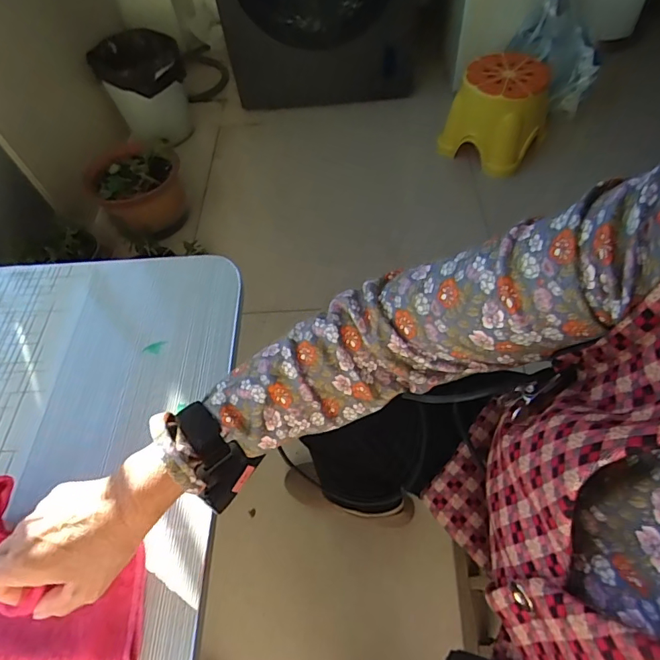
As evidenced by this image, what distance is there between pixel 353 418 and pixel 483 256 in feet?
0.523

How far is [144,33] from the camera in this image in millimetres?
1553

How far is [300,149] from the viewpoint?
175.4cm

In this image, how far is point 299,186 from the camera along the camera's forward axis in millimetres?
1863

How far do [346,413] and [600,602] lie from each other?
194 millimetres

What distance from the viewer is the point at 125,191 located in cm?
128.8

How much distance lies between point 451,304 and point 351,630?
753mm

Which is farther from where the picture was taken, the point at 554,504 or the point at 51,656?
the point at 51,656

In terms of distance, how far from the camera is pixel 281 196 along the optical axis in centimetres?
185.9

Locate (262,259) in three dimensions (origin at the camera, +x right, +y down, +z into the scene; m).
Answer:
(-0.278, -0.289, 1.947)

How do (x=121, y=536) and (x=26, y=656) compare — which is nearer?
(x=121, y=536)

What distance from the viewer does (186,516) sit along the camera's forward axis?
440 mm

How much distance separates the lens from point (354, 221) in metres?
2.039

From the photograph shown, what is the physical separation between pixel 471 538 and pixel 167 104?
1.570 meters

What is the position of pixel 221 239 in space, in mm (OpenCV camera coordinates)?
(-427, -356, 1862)

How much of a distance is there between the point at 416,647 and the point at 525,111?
4.272 feet

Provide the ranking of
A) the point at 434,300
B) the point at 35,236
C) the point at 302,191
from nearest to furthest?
the point at 434,300 < the point at 35,236 < the point at 302,191

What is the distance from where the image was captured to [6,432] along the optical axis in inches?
20.11

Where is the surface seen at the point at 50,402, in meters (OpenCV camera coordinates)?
(-0.313, 0.081, 0.528)

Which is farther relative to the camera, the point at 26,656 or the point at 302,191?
the point at 302,191

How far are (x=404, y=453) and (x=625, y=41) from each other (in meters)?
2.010

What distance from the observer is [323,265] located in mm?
2146

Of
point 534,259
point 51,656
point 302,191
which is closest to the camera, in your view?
point 534,259
